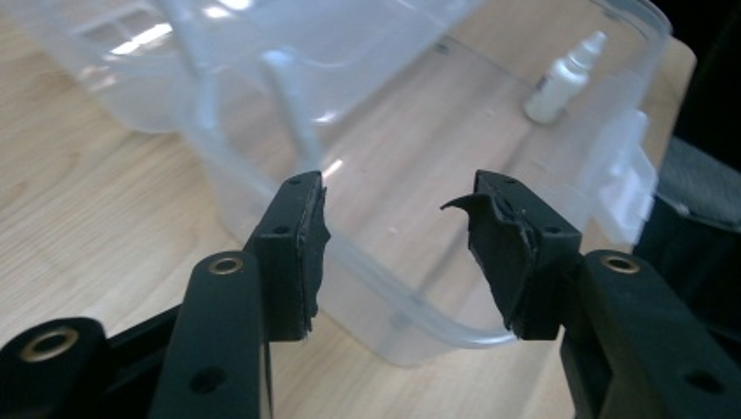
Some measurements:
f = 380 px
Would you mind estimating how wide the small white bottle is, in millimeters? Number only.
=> 32
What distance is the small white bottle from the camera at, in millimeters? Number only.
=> 318
